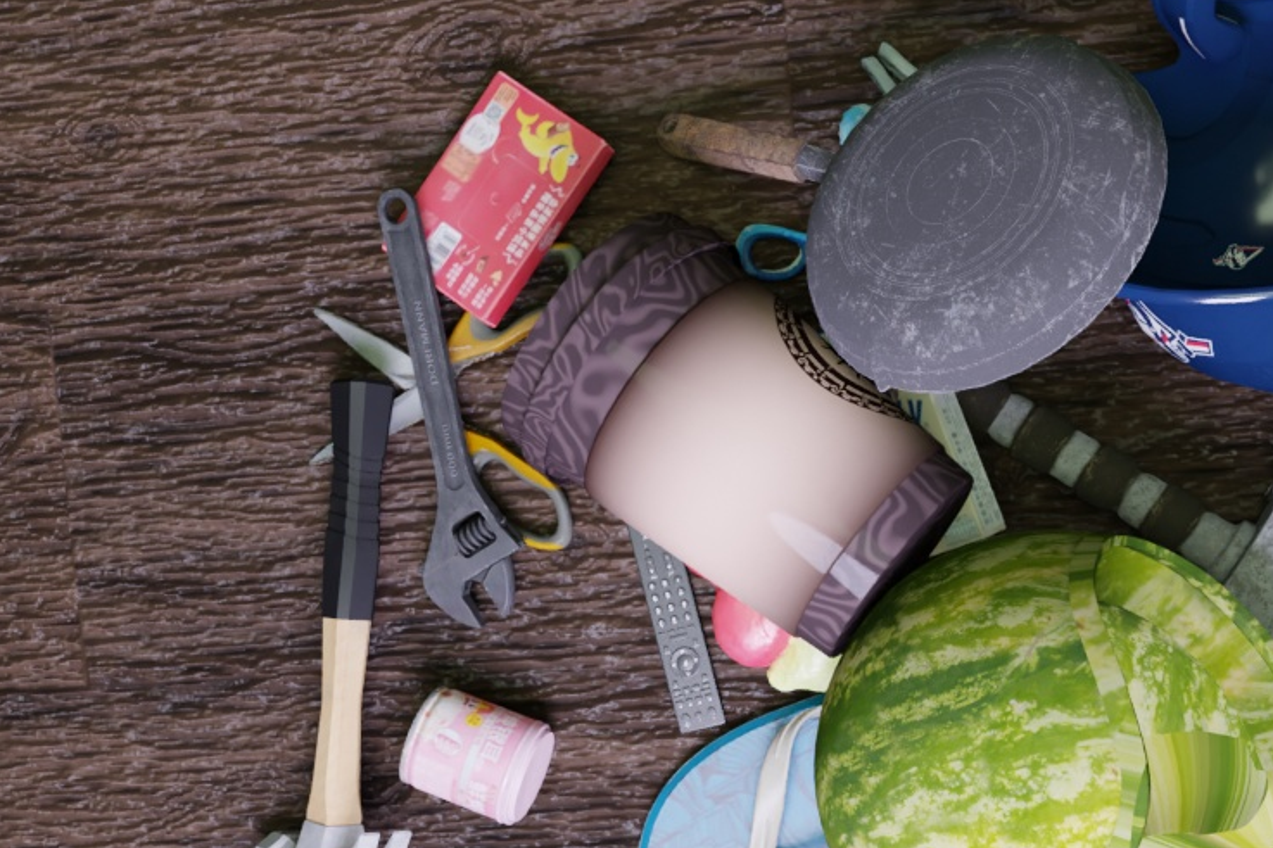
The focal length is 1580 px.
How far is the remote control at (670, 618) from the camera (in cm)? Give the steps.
Edges: (637, 530), (689, 733)
Actual span across the view ≈ 13.2 cm
Apparent span = √((689 - 637)² + (733 - 530)²) = 210 px
Distance = focal length · actual span / apparent span = 1580 · 13.2 / 210 = 99.3 cm
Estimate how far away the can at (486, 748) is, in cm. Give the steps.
Edges: (409, 729), (542, 783)
Actual span across the view ≈ 9.0 cm
Apparent span = √((542 - 409)² + (783 - 729)²) = 144 px
Distance = focal length · actual span / apparent span = 1580 · 9.0 / 144 = 98.8 cm
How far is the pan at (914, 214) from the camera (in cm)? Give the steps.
Edges: (666, 147), (1168, 147)
Actual span across the view ≈ 27.2 cm
Apparent span = 1168 - 666 = 502 px
Distance = focal length · actual span / apparent span = 1580 · 27.2 / 502 = 85.6 cm
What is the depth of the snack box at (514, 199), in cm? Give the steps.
Edges: (561, 110), (440, 293)
Actual span across the view ≈ 13.6 cm
Apparent span = √((561 - 440)² + (293 - 110)²) = 219 px
Distance = focal length · actual span / apparent span = 1580 · 13.6 / 219 = 98.1 cm
